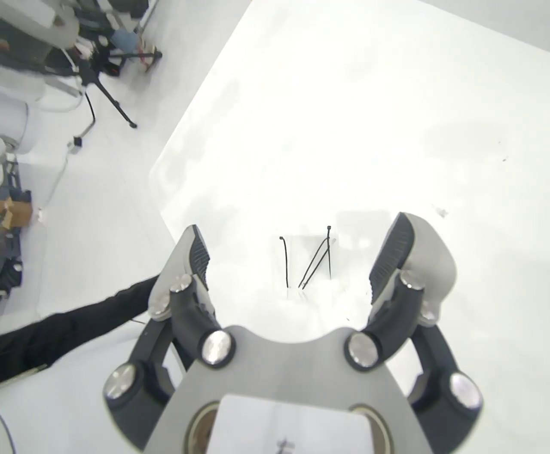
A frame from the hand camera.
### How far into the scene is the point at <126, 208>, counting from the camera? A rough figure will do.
1867 mm

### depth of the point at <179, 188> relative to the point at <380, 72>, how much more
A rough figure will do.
186 mm

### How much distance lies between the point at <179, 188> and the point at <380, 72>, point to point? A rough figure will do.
454 mm

